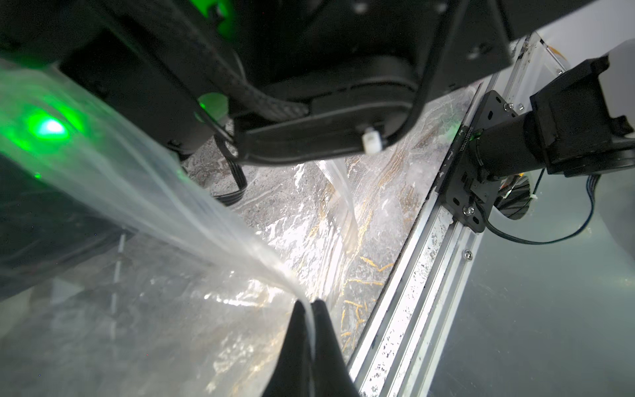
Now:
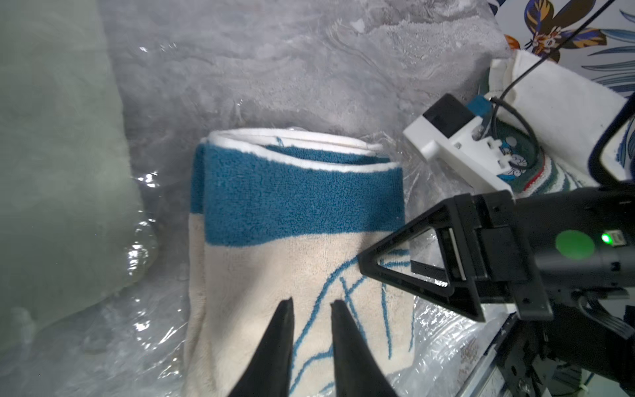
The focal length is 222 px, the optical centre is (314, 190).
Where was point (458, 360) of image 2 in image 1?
[399, 211]
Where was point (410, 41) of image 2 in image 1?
out of view
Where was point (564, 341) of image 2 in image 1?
[494, 156]
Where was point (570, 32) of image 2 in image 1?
out of view
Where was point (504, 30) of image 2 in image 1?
out of view
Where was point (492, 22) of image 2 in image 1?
out of view
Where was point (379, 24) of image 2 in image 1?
out of view
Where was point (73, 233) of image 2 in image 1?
out of view
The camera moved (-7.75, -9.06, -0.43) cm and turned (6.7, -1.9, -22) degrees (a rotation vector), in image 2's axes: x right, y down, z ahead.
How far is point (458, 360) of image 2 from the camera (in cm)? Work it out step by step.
Match in image 1: (399, 211)
Lens distortion: small, but non-square pixels can throw off triangulation
Depth by eye ≈ 24.9 cm
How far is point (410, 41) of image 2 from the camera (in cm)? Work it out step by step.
Match in image 1: out of view, so can't triangulate
Depth by eye ≈ 30.2 cm
